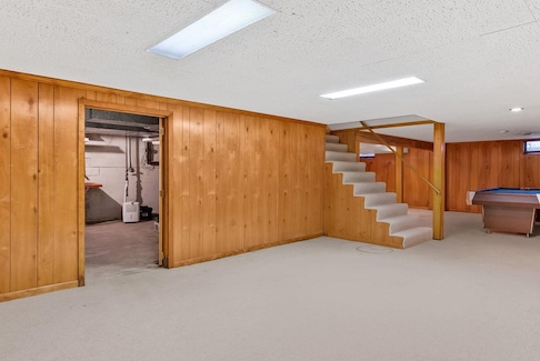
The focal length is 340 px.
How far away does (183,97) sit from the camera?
4137 mm

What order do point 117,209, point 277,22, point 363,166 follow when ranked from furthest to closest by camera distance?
1. point 117,209
2. point 363,166
3. point 277,22

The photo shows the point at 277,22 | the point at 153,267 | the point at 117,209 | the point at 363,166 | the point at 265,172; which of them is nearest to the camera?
the point at 277,22

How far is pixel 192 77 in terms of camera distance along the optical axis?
128 inches

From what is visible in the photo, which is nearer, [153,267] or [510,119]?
[153,267]

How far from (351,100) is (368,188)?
7.99ft

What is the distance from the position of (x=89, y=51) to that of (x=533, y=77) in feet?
12.5

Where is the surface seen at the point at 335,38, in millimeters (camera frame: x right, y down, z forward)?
(437, -950, 2212)

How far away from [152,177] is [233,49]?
7.68 meters

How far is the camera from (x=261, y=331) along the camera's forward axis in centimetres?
257

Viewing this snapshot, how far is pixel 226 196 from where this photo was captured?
4949 millimetres

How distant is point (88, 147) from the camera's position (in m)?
8.40

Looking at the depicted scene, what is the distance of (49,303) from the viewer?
126 inches

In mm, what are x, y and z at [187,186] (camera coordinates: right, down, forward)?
(-1086, 70, 4524)

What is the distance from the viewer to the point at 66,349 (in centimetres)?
238

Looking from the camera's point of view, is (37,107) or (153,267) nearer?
(37,107)

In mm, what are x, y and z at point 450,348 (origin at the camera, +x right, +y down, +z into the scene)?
(1230, 1138, 2245)

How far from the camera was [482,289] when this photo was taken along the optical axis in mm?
3363

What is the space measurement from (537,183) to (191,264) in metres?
9.16

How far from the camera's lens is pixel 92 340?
2.50m

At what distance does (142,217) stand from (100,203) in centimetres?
106

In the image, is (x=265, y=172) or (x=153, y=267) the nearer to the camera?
(x=153, y=267)

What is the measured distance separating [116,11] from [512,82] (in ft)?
11.5
